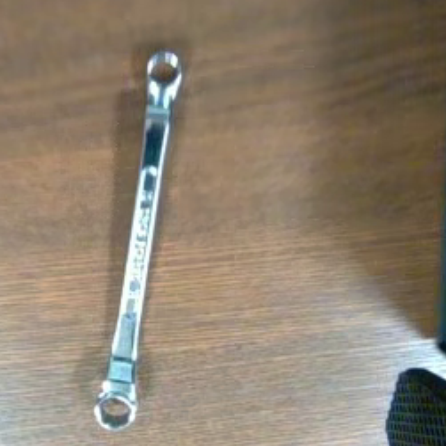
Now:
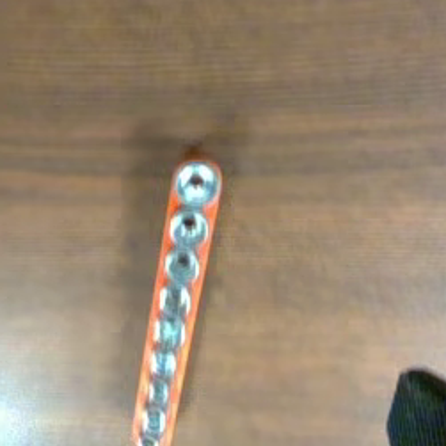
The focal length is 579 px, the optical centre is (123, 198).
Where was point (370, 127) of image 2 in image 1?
[8, 92]
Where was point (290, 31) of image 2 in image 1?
out of view
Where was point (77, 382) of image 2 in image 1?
out of view
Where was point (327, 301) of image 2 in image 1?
out of view
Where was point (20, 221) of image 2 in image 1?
out of view
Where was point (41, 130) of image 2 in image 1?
out of view
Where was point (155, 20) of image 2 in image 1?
out of view
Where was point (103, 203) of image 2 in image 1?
out of view
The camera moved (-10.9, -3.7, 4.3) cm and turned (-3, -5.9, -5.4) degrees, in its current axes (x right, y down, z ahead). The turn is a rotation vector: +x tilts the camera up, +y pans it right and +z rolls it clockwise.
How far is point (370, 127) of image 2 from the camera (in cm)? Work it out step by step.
Same point in image 1: (8, 92)
Lens distortion: small
Corrected for the turn = (8, 92) rotated by (3, 5.9, 5.4) degrees = (80, 55)
Disparity in x = 80 - 370 = -290 px
Pixels from centre = 80 - 123 = -43 px
Depth = (focal length · move right - pixels from centre · move ahead) / disparity = (579 · (-10.9) - (-43) · 4.3) / (-290) = (-6311.1 - (-184.9)) / (-290) = -6126.2 / (-290) = 21.1 cm
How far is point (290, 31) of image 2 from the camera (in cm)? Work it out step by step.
Same point in image 1: out of view, so can't triangulate
Estimated depth ≈ 20.9 cm
